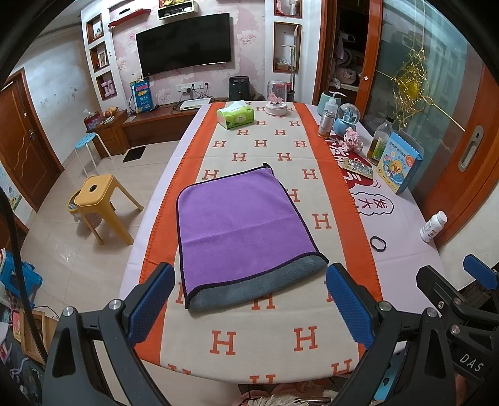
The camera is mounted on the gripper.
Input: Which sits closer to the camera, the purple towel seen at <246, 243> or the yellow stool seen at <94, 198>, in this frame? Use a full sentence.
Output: Between the purple towel seen at <246, 243> and the yellow stool seen at <94, 198>, the lens is nearest to the purple towel.
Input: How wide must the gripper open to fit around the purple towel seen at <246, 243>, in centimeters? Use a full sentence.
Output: The real width of the purple towel seen at <246, 243> is roughly 29.3 centimeters.
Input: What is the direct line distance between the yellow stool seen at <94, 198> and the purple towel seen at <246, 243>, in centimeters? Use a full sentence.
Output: The yellow stool seen at <94, 198> and the purple towel seen at <246, 243> are 112.7 centimeters apart.
